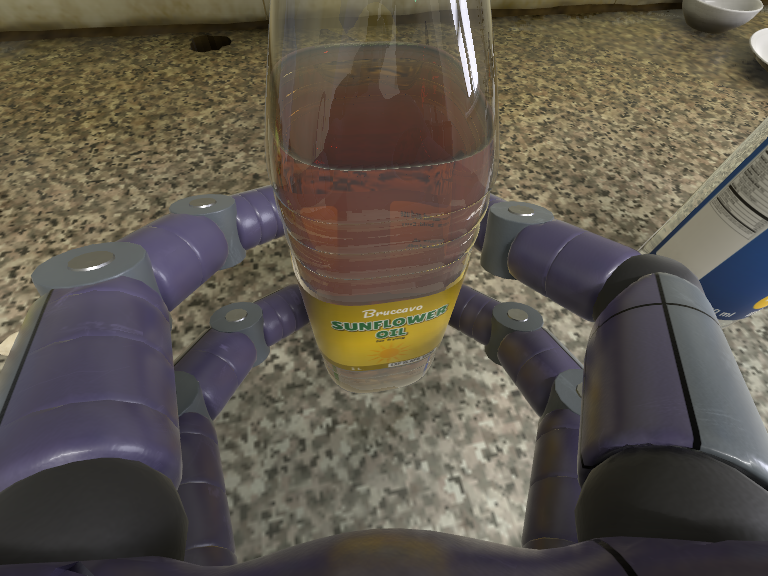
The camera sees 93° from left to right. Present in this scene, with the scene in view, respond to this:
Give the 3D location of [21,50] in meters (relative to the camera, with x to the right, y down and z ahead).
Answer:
(-0.373, -0.244, 0.375)

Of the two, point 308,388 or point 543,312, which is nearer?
point 308,388

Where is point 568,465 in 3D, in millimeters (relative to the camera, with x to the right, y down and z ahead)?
(45, 43, 89)

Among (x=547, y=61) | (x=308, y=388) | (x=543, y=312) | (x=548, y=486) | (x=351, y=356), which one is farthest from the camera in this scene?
(x=547, y=61)

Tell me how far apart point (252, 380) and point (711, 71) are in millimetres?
560

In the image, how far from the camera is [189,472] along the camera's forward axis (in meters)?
0.086

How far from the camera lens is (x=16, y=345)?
60mm

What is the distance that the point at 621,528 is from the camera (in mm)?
41

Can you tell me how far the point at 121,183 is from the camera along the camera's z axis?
27.3 cm

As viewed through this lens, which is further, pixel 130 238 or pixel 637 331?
pixel 130 238

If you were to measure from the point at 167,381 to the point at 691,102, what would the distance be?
502 millimetres

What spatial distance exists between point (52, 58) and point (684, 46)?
699 millimetres

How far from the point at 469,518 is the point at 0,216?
34.9cm

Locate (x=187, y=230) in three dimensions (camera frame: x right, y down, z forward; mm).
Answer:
(-54, -16, 100)

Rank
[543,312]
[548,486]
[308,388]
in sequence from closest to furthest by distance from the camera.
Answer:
1. [548,486]
2. [308,388]
3. [543,312]

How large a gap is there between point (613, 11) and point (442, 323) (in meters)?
0.586

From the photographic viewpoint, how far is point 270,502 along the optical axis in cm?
16.4

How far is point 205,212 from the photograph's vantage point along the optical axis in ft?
0.355

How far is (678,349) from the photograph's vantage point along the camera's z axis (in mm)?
58

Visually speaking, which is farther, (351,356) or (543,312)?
(543,312)

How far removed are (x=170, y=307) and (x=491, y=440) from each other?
15.7 cm

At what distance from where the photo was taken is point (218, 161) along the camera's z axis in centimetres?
29.1

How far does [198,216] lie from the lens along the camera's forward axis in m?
0.107
